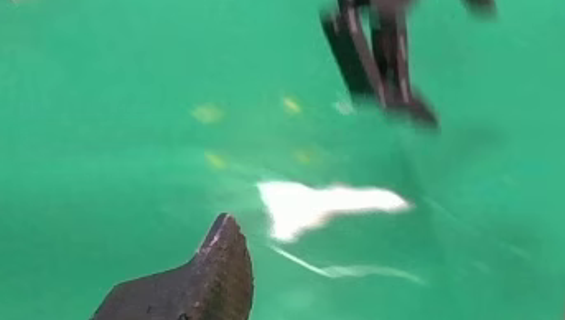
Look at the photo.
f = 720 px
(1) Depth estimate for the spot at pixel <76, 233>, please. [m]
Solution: 0.528 m
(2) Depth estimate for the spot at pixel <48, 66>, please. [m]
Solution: 0.658 m
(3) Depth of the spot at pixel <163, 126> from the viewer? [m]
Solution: 0.605 m
